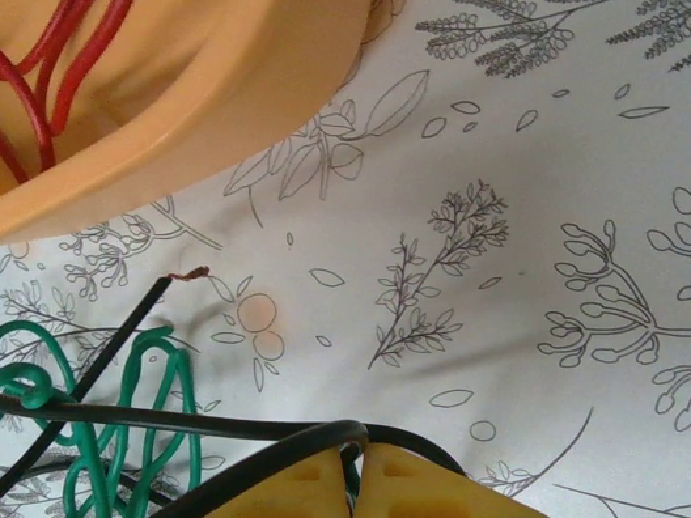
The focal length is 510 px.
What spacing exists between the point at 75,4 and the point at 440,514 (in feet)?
0.539

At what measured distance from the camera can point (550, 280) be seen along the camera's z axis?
120mm

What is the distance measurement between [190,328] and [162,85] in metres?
0.071

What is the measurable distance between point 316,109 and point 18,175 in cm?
10.3

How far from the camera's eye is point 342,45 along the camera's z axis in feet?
0.363

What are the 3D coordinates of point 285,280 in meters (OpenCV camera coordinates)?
(-0.017, 0.006, 0.142)

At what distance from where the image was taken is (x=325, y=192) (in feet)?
0.448

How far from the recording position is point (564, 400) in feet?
0.397

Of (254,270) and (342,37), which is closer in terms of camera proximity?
(342,37)

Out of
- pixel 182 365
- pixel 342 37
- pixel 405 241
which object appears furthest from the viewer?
pixel 182 365

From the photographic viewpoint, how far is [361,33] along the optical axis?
0.118 m

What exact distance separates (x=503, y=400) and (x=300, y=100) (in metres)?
0.087

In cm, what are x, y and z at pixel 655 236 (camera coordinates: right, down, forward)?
(6.8, -0.5, 11.2)

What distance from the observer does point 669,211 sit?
0.111 metres

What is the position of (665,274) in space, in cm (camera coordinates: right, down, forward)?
(7.1, 0.3, 11.2)

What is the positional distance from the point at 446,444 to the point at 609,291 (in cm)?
5.5

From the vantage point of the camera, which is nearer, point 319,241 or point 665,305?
point 665,305

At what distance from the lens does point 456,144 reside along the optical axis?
0.408ft

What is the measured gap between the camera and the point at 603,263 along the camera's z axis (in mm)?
116

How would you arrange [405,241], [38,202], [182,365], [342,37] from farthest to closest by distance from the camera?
1. [182,365]
2. [405,241]
3. [342,37]
4. [38,202]

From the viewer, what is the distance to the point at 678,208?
0.110 meters

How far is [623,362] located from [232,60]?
0.105 m

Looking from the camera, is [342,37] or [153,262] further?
[153,262]
